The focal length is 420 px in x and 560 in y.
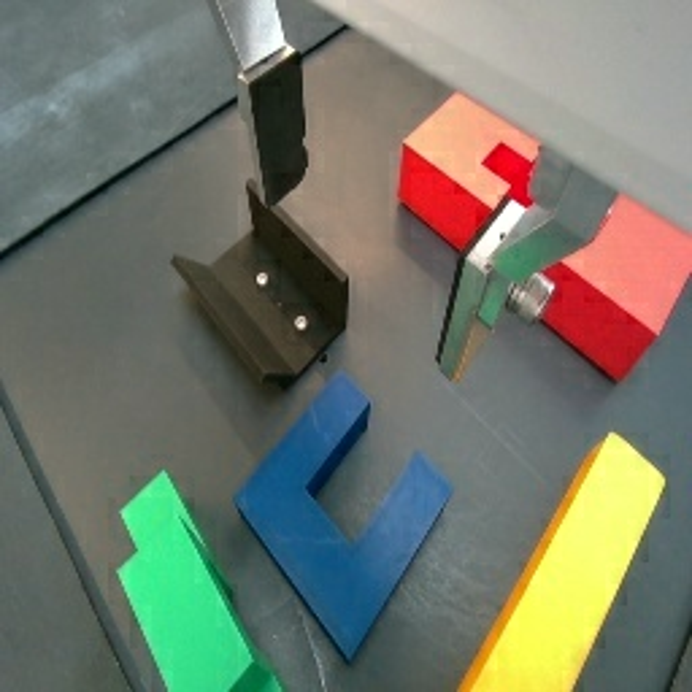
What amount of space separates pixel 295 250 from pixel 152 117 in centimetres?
22.6

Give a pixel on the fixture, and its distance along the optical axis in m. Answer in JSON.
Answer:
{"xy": [266, 298], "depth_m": 0.361}

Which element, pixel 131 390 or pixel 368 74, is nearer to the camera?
pixel 131 390

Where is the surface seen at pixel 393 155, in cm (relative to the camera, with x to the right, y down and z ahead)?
(5.9, -15.3, 45.2)

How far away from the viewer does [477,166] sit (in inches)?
14.31

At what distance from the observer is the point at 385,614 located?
0.263 metres

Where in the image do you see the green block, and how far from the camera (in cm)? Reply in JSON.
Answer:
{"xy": [177, 582], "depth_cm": 17.8}

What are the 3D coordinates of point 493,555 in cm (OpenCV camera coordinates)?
(10.3, 10.5, 27.9)

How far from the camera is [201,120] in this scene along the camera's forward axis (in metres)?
0.472

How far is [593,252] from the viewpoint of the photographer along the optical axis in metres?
0.320

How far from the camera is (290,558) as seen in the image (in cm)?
24.9

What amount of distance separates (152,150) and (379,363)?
303mm

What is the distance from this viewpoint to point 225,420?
0.320 meters

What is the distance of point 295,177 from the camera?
7.22 inches

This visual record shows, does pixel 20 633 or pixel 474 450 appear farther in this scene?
pixel 474 450

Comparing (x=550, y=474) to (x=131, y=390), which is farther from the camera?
(x=131, y=390)

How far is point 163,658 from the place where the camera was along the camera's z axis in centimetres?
16.6

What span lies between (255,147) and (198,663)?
0.154 meters

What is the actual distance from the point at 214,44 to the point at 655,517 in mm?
534
